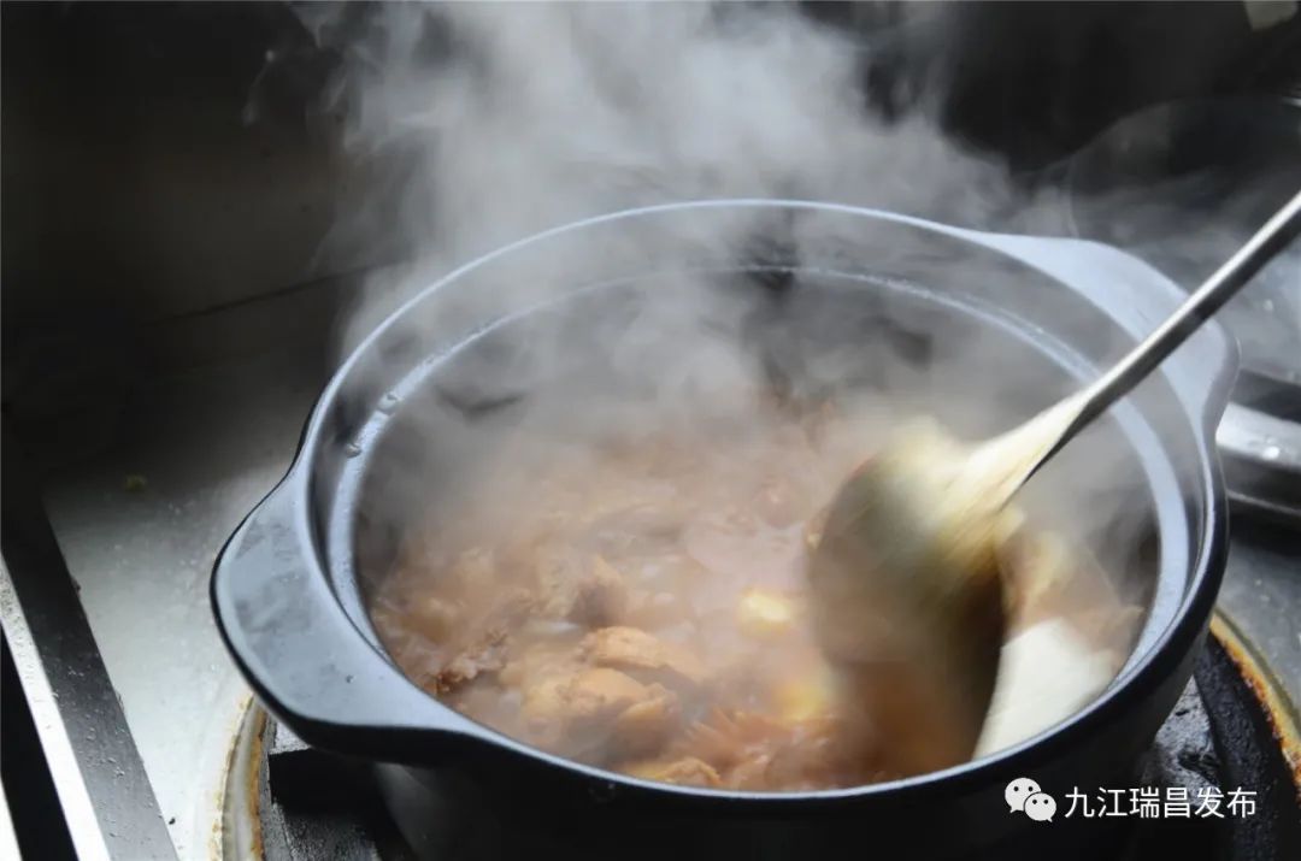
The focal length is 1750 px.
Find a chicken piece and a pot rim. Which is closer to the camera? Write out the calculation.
Chicken piece: pixel (600, 713), depth ~ 54.0 cm
Pot rim: pixel (923, 783), depth ~ 43.0 cm
Compare the depths: 43.0 < 54.0
Closer to the camera: pot rim
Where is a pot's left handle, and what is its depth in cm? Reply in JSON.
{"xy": [315, 644], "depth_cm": 45.6}
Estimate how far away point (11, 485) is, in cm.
72.1
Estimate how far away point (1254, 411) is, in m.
0.656
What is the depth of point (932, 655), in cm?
56.5
